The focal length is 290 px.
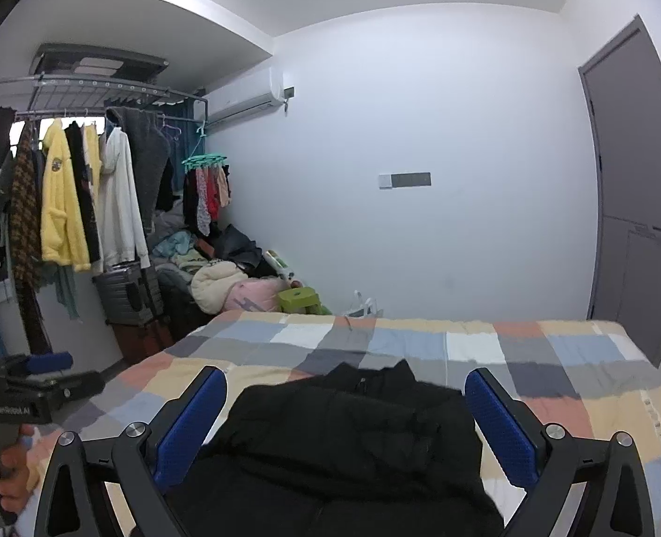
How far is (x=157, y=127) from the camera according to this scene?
4.782 feet

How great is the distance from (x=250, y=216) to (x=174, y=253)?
0.682 metres

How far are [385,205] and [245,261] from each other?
1085 millimetres

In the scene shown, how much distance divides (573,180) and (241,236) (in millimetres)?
2477

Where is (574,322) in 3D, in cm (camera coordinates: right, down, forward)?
(88.5, 18.2, 75.2)

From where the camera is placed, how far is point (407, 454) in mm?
367

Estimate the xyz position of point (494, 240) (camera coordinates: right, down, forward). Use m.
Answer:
(1.072, -0.199, 1.674)

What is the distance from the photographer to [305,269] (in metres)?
2.203

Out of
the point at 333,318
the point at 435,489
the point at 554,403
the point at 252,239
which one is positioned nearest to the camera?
the point at 435,489

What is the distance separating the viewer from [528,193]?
1.508m

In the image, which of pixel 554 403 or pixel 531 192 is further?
pixel 531 192

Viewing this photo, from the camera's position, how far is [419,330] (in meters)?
0.961

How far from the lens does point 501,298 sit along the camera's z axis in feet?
5.696

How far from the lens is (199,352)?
96.6cm

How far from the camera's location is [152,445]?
61mm

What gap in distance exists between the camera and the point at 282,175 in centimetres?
208.5

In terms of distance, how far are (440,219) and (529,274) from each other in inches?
29.02

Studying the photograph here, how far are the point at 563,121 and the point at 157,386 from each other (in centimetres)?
257.0

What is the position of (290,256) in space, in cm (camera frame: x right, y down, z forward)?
(-31.4, -9.5, 222.1)

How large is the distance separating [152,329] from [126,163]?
115.0 centimetres

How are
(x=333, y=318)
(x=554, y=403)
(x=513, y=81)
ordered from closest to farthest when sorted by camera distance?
1. (x=554, y=403)
2. (x=333, y=318)
3. (x=513, y=81)

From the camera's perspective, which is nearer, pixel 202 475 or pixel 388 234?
pixel 202 475

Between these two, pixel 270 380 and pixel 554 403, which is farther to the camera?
pixel 270 380
